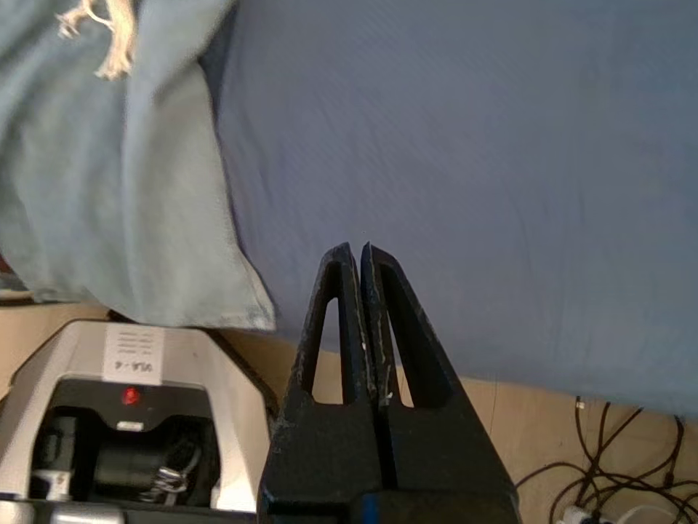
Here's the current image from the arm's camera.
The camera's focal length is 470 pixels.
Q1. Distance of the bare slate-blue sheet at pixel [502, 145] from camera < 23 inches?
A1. Yes

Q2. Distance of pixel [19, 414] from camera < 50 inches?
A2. Yes

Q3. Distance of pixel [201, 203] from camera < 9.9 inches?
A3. No

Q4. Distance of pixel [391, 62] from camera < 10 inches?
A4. No

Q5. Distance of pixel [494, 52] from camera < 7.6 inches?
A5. No

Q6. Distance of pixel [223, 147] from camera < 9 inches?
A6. No

